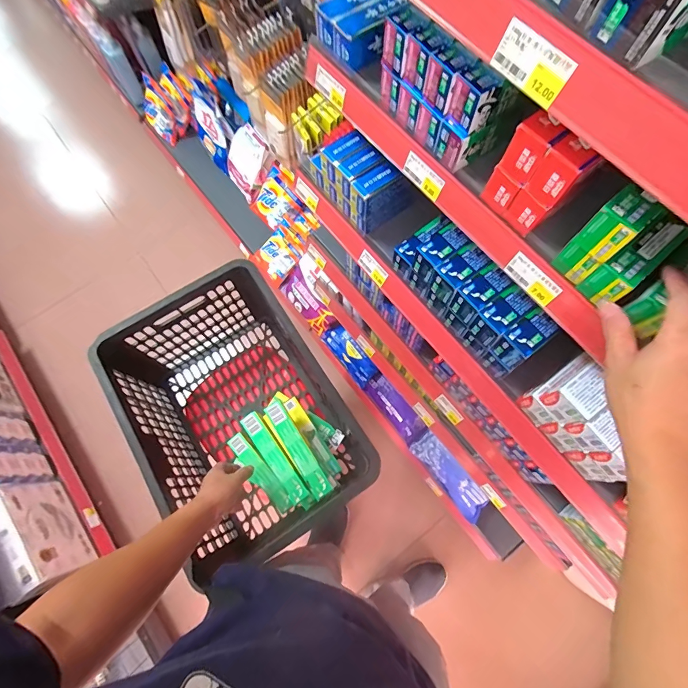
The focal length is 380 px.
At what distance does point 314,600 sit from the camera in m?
0.431

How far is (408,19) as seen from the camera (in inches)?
14.73

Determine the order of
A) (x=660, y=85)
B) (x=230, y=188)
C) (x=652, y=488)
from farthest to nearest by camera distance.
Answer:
(x=230, y=188) → (x=652, y=488) → (x=660, y=85)

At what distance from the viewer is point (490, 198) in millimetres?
403

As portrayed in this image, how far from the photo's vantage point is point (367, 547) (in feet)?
4.028

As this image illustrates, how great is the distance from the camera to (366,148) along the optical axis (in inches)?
21.44

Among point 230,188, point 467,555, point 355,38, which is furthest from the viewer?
point 230,188

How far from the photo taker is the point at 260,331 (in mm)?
978

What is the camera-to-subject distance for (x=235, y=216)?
1584 mm

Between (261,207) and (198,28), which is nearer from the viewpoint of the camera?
(198,28)

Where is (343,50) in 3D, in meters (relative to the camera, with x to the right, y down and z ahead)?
(-0.001, -0.346, 0.453)

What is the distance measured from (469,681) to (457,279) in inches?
43.90

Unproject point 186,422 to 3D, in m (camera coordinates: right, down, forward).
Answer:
(-0.370, 0.183, 0.901)

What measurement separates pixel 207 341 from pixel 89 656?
65.5cm

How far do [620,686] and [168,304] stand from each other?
0.763 metres

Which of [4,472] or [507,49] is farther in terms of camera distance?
[4,472]

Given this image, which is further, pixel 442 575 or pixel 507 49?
pixel 442 575

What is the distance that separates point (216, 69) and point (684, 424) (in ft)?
5.341

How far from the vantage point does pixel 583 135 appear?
11.13 inches

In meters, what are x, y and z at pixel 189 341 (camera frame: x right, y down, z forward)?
(-0.356, -0.005, 0.883)

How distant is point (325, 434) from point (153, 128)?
144.7cm

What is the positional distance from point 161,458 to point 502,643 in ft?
3.273

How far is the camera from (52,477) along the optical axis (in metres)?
1.121
